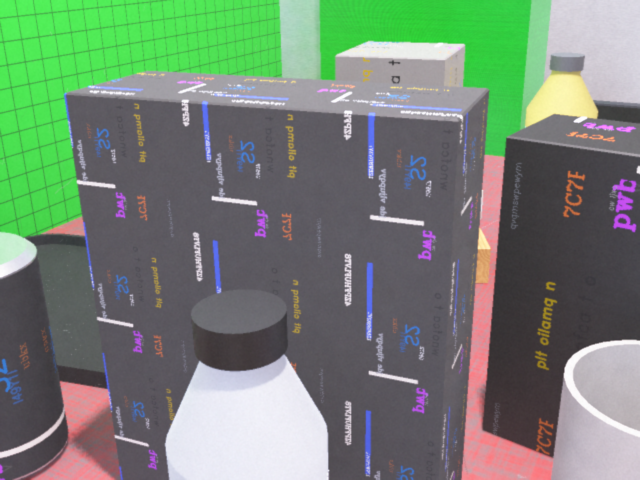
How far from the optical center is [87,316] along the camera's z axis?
1.816 feet

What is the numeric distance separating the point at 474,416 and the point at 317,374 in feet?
0.54

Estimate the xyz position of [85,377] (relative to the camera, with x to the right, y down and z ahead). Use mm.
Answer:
(-151, 89, 469)

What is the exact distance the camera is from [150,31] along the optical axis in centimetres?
81.9

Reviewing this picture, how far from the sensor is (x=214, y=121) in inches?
11.11

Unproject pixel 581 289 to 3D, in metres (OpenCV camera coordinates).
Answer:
(0.128, 0.024, 0.356)

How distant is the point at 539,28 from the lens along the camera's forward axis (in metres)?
2.45

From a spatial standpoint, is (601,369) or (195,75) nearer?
(601,369)

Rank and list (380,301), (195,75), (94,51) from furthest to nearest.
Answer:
(94,51) > (195,75) > (380,301)

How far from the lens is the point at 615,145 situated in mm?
336

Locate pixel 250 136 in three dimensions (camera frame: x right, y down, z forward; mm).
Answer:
(-27, -40, 279)

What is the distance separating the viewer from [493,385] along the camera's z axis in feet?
1.33

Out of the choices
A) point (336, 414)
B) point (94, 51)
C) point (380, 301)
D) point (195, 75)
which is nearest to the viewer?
point (380, 301)

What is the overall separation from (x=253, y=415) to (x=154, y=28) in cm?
68.9

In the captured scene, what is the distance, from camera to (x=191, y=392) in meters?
0.23

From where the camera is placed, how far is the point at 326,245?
0.930 feet

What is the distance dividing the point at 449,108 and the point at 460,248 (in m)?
0.06

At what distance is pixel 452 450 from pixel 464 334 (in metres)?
0.06

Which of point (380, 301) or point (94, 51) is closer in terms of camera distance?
point (380, 301)

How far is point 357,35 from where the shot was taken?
8.495 feet

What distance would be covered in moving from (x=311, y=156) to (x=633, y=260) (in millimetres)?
167

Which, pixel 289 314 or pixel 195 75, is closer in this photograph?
pixel 289 314

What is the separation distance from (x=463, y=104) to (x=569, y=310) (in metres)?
0.15
